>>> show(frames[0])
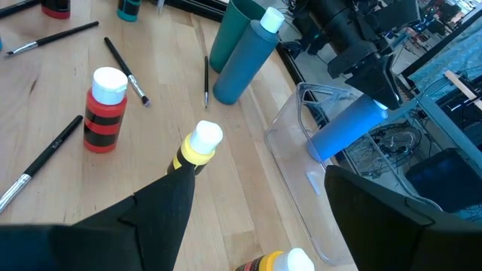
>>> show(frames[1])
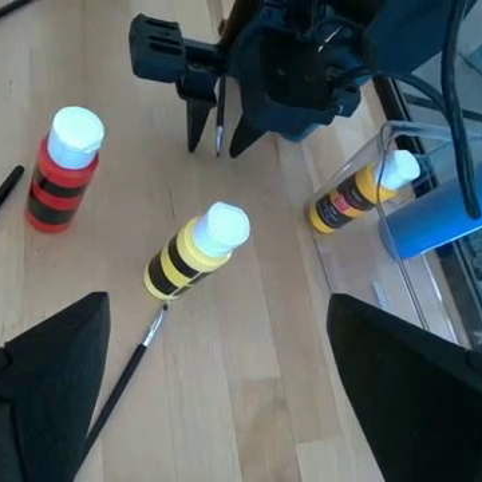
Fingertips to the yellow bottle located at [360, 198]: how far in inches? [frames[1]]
About 11.5 inches straight-line.
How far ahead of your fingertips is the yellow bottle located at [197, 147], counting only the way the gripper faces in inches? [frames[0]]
4.6 inches forward.
